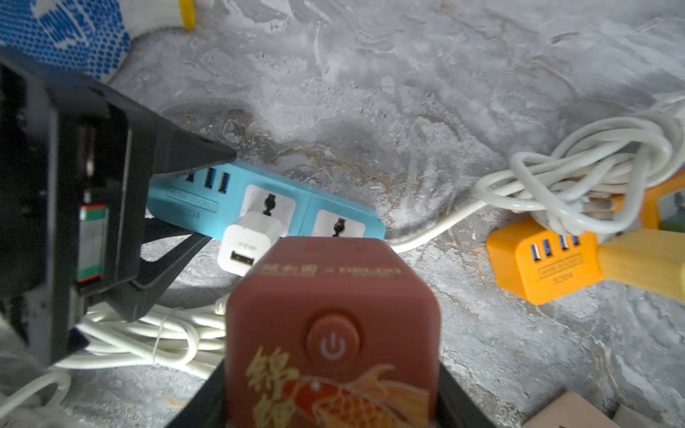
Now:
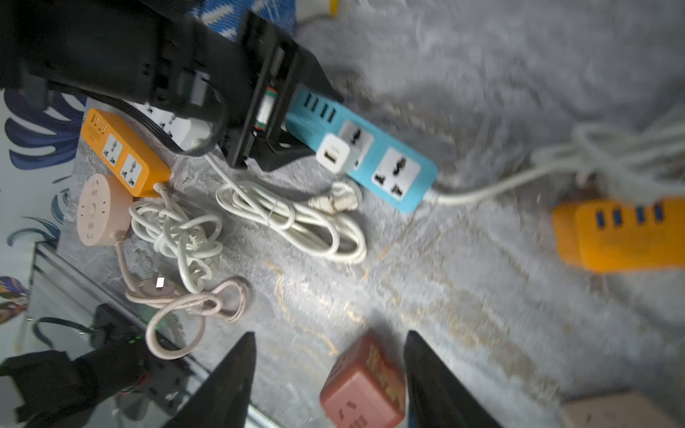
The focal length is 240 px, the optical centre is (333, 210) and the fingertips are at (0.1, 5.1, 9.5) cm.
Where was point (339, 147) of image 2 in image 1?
[252, 240]
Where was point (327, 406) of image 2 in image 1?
out of view
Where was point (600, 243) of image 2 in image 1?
[538, 275]
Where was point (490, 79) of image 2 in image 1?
[408, 113]
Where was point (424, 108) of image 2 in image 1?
[344, 152]
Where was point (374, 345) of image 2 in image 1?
out of view
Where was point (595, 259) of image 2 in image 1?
[536, 291]
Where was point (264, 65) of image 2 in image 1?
[51, 166]
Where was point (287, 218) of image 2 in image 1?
[185, 344]
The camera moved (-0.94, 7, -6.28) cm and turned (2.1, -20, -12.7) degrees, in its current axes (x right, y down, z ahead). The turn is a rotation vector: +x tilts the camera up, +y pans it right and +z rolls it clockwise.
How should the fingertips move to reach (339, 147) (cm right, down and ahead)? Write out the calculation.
In image 1: (252, 240)
Lens distortion: small
Corrected for the turn = (252, 240) rotated by (-2.1, 20, 12.7) degrees = (333, 238)
Disparity in y = 238 - 147 = 91 px
Pixels from centre = 238 - 210 = 28 px
Depth = (focal length * move down - pixels from centre * move ahead) / disparity = (240 * 7 - 28 * (-6.28)) / 91 = (1680 - (-175.84)) / 91 = 1855.84 / 91 = 20.4 cm
Right of the camera: about 0.5 cm
Down from the camera: about -5.0 cm
From the fingertips = (right, down, depth) - fingertips = (0.5, -5.0, 20.4) - (0.1, 5.1, 9.5) = (0.4, -10.1, 10.9) cm
Between the fingers? no
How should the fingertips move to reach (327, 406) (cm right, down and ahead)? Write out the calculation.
In image 1: out of view, so can't triangulate
Depth: about 21.4 cm
Right of the camera: about -0.5 cm
Down from the camera: about 16.3 cm
From the fingertips = (right, down, depth) - fingertips = (-0.5, 16.3, 21.4) - (0.1, 5.1, 9.5) = (-0.6, 11.2, 11.9) cm
Between the fingers? no
